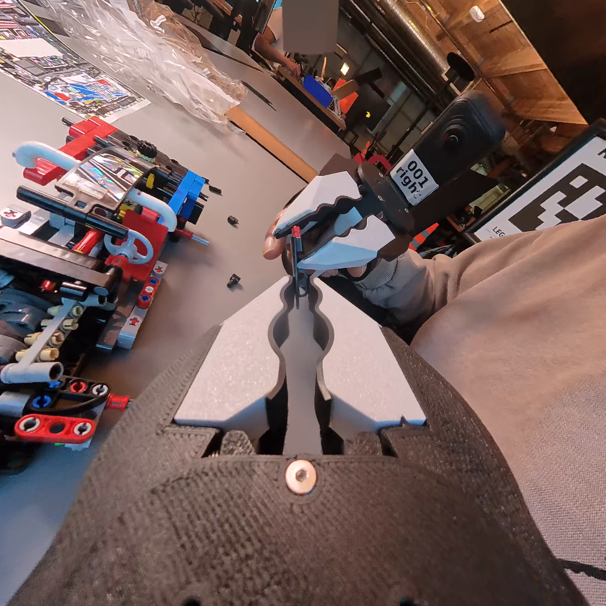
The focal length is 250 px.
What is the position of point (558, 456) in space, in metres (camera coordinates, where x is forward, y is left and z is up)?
(0.152, -0.153, -0.092)

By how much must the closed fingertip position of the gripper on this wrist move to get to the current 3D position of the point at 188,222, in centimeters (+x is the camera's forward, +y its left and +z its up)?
(11.4, 12.0, 7.0)

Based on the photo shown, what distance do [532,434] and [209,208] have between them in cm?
35.6

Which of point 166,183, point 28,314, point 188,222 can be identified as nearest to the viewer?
point 28,314

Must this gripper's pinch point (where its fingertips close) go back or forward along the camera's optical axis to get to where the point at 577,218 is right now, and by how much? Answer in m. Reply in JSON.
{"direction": "forward", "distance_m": 0.369}

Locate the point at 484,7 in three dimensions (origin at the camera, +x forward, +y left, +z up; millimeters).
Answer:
(3831, -2732, 4449)

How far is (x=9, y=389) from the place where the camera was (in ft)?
0.324

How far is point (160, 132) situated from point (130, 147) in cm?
18.9

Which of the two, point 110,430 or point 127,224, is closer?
point 110,430

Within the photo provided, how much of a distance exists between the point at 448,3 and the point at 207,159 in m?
6.783

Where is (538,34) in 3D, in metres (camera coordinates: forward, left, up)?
(2.890, -2.682, 3.052)

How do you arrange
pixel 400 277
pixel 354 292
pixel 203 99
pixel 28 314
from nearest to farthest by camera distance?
1. pixel 28 314
2. pixel 400 277
3. pixel 354 292
4. pixel 203 99

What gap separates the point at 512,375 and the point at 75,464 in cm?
28.0

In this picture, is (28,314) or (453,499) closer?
(453,499)

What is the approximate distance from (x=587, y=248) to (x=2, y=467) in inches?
16.21

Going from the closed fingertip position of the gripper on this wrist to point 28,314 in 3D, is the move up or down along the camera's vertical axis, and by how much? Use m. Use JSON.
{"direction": "down", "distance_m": 0.019}

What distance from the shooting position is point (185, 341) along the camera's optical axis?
182 mm

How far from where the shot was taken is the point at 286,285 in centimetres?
12.2

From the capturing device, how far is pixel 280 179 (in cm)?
51.5

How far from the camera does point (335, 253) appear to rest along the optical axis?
0.499ft

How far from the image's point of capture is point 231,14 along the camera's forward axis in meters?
2.857

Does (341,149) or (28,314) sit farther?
(341,149)

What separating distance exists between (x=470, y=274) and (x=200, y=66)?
24.25 inches

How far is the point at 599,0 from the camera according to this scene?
8.009 ft

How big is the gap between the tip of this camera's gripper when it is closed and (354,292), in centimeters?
21.2

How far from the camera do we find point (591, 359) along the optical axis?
173 mm

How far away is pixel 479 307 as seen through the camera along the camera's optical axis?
0.861ft
